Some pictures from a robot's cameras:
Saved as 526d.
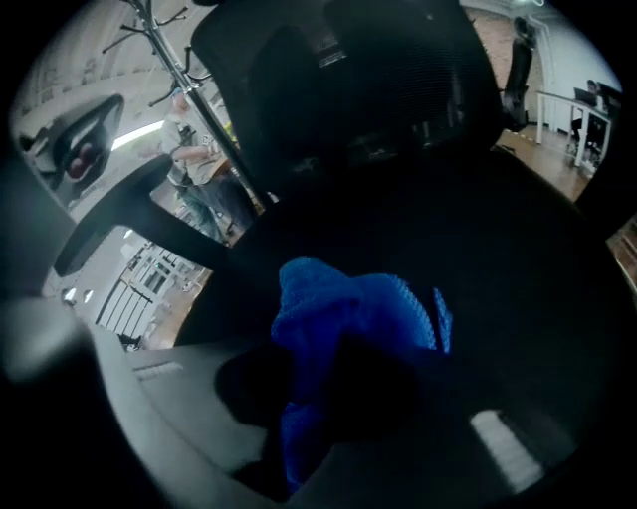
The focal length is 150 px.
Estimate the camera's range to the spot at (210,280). 225 millimeters
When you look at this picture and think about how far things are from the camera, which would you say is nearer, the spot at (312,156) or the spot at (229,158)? the spot at (312,156)
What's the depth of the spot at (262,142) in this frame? 233 millimeters
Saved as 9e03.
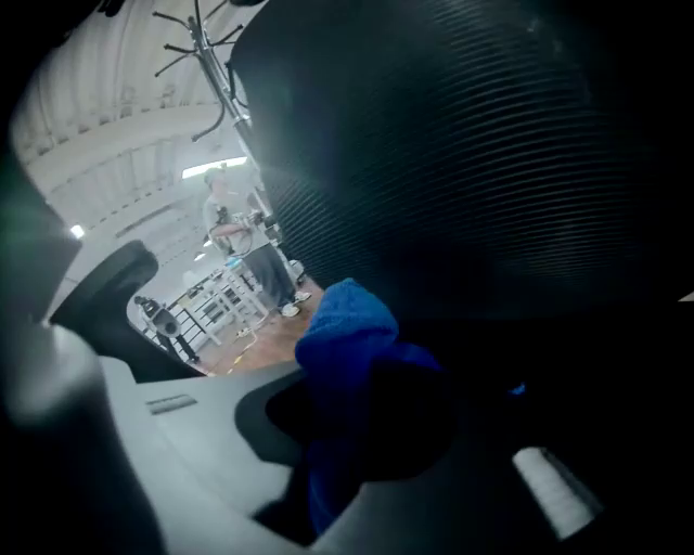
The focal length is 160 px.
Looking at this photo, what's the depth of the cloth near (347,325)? 78 millimeters
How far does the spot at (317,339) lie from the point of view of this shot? 76 millimeters
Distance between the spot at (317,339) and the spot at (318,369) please 16 millimeters
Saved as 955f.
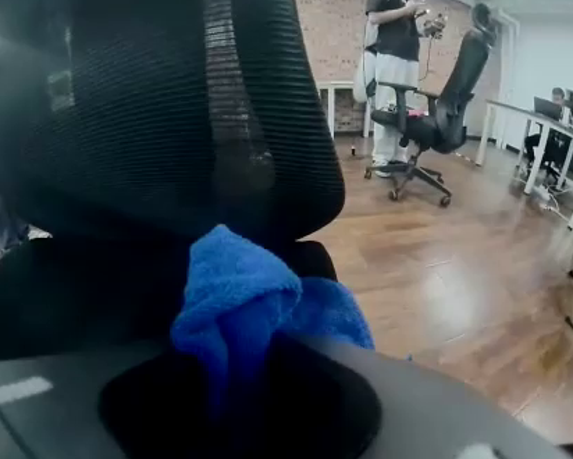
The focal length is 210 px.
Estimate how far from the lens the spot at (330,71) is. 2068 millimeters
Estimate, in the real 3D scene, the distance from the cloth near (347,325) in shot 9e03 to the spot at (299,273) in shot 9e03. 2388 millimeters
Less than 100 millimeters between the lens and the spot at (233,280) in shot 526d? no
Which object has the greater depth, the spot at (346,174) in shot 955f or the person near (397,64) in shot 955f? the spot at (346,174) in shot 955f
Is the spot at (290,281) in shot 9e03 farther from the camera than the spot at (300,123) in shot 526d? yes
